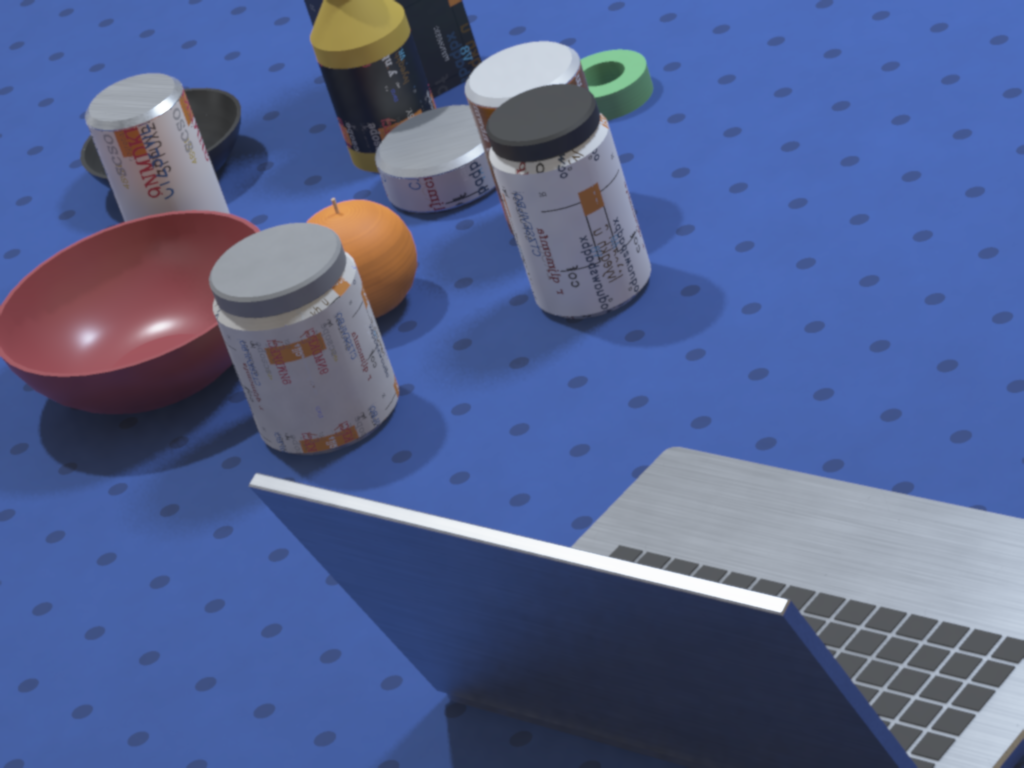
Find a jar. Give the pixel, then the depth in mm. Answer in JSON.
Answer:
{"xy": [567, 201], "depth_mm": 2110}

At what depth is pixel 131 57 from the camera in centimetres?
263.5

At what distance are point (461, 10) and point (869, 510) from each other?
66.3 centimetres

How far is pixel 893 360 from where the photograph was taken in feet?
6.671

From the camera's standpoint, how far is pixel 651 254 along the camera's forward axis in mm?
2202

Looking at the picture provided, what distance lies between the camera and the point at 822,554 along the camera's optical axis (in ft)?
6.168

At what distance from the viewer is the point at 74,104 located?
2596mm

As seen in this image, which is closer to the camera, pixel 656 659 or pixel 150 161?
pixel 656 659

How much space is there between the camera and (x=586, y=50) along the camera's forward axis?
244.7 centimetres

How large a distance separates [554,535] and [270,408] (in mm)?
215

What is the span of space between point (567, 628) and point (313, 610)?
1.056 feet

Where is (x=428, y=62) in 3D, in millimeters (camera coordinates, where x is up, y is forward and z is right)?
(219, 2437, -57)

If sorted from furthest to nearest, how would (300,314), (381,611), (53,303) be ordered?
(53,303) > (300,314) > (381,611)

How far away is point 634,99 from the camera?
2.356 m

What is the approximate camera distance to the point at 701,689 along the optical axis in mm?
1677

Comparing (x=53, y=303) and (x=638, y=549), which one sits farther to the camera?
(x=53, y=303)

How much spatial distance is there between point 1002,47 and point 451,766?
70.6cm

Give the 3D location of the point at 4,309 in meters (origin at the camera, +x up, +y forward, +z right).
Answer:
(0.047, 2.240, -0.318)
